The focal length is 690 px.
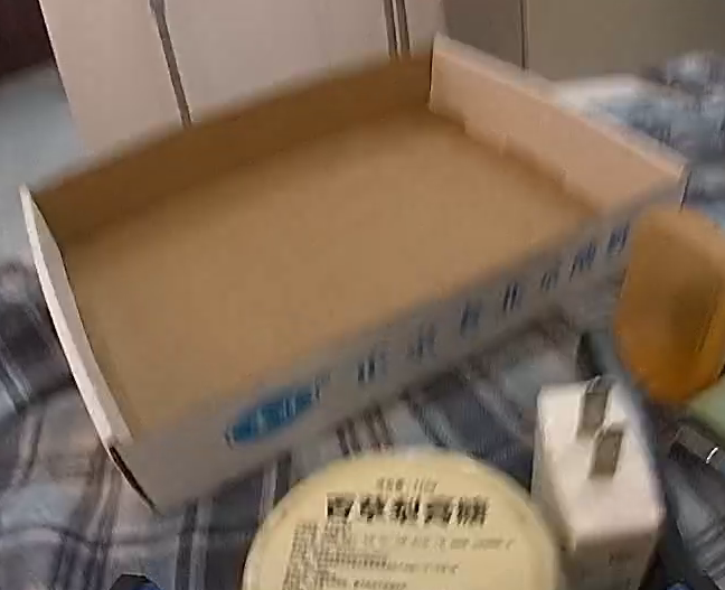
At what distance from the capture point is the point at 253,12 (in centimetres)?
153.4

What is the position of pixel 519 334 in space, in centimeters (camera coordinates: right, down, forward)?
(5.9, 1.4, 25.4)

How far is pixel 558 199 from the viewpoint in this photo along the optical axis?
0.319 metres

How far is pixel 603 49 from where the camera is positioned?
4.257 ft

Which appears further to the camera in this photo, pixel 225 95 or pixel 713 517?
pixel 225 95

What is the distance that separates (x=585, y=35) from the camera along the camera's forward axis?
1.273m

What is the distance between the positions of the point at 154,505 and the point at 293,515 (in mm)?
74

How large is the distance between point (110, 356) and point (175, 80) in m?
1.429

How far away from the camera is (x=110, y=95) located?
5.068 feet

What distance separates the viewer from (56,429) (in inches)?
9.73

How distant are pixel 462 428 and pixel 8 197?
2537 mm

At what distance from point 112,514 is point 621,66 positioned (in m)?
1.398

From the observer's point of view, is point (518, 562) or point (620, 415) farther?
point (620, 415)

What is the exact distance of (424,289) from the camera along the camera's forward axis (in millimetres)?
277

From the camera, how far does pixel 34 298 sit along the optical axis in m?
0.291

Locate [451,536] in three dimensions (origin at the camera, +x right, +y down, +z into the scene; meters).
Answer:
(0.018, 0.050, 0.136)

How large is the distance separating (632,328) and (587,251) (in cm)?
3.8

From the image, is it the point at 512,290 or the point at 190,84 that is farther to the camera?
the point at 190,84

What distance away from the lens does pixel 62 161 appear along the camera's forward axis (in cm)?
248.1

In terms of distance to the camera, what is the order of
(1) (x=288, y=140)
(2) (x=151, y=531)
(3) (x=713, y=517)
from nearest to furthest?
(3) (x=713, y=517)
(2) (x=151, y=531)
(1) (x=288, y=140)

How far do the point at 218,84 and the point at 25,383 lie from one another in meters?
1.469

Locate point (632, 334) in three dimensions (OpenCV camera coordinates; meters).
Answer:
(0.092, 0.012, 0.222)

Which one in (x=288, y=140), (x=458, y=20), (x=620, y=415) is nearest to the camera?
(x=620, y=415)
